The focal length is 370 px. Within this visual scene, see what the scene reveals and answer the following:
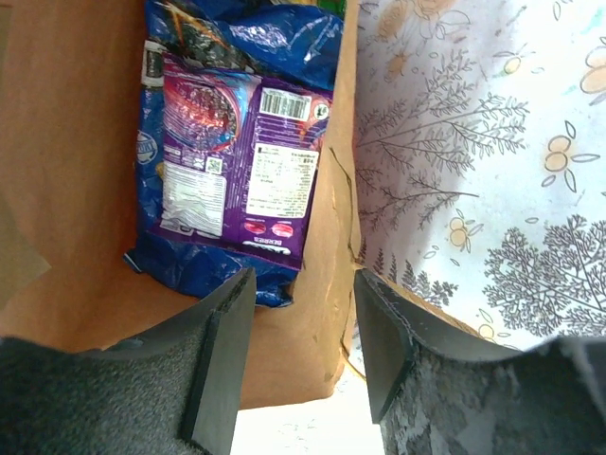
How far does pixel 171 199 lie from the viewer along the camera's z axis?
0.307 metres

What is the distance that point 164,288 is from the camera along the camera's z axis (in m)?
0.356

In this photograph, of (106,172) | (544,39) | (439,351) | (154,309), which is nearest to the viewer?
(439,351)

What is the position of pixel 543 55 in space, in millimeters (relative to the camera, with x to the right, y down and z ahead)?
(118, -84, 179)

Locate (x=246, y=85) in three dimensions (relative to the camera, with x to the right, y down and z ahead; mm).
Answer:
(-40, -102, 266)

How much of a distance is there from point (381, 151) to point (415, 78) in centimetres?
5.3

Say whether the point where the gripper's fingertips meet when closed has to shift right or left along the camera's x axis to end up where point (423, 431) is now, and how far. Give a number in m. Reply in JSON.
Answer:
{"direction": "right", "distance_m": 0.024}

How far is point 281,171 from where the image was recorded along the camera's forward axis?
0.956 feet

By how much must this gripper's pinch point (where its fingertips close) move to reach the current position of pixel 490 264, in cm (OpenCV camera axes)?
(9.9, 0.1, 4.2)

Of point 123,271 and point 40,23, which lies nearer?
point 40,23

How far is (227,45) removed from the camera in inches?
10.52

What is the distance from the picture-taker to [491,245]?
0.192m

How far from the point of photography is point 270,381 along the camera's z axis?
258mm

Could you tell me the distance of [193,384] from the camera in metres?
0.073

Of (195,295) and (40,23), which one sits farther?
(195,295)

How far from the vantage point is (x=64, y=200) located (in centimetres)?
26.2

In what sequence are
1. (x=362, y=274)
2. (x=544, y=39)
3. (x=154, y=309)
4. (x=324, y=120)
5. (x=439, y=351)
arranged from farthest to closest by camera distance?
(x=154, y=309), (x=324, y=120), (x=544, y=39), (x=362, y=274), (x=439, y=351)

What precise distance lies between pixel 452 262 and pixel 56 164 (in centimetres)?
25.9

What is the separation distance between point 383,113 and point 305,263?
14.1 cm

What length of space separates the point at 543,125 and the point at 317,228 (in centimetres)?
16.1

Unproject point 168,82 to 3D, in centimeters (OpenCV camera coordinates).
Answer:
(-9.8, -10.5, 26.9)

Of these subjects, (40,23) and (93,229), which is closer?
(40,23)

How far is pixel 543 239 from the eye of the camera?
0.562 feet

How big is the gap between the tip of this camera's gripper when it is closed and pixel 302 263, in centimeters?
18.6

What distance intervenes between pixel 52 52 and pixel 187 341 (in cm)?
22.8

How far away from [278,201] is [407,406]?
0.786 ft

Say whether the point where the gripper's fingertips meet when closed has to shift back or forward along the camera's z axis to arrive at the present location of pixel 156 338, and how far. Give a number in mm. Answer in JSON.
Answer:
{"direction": "back", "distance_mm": 71}
